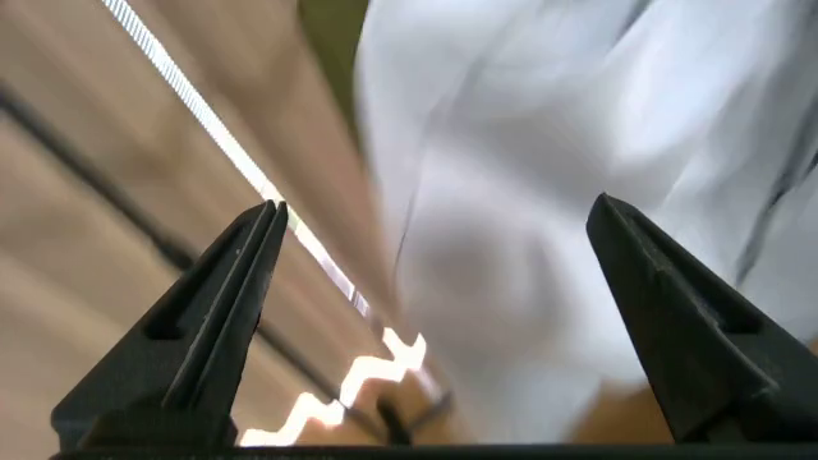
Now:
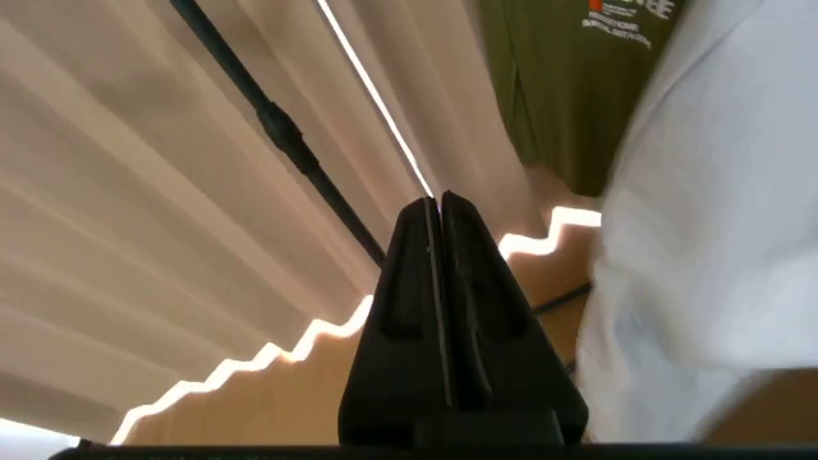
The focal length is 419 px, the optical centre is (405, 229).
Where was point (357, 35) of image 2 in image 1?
[254, 153]
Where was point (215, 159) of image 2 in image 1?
[119, 281]
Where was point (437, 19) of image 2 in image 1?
[327, 134]
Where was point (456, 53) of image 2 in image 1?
[349, 159]
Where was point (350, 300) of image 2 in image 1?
[280, 404]
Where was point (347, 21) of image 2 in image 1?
[242, 143]
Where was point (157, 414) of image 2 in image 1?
out of view
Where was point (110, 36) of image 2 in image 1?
out of view
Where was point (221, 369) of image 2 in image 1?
out of view
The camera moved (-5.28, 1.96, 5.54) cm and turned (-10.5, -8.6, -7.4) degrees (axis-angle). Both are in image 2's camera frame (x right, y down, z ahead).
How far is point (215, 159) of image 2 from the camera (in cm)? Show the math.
Same point in image 1: (119, 281)
Lens distortion: small
With the camera's turn undone = (119, 281) rotated by (10.5, 8.6, 7.4) degrees = (204, 173)
Disparity in y = 173 − 159 = 14 px
Pixels from centre = 173 − 229 = -56 px
Depth = (focal length × move down − pixels from centre × move ahead) / disparity = (419 × 1.96 − (-56) × 5.54) / 14 = (821.24 − (-310.24)) / 14 = 1131.48 / 14 = 80.8 cm
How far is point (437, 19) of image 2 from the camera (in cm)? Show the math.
Same point in image 1: (327, 134)
Lens distortion: small
With the camera's turn undone = (327, 134) rotated by (10.5, 8.6, 7.4) degrees = (406, 45)
Disparity in x = 406 − 437 = -31 px
Pixels from centre = 406 − 405 = 1 px
Depth = (focal length × move right − pixels from centre × move ahead) / disparity = (419 × (-5.28) − 1 × 5.54) / (-31) = (-2212.32 − 5.54) / (-31) = -2217.86 / (-31) = 71.5 cm
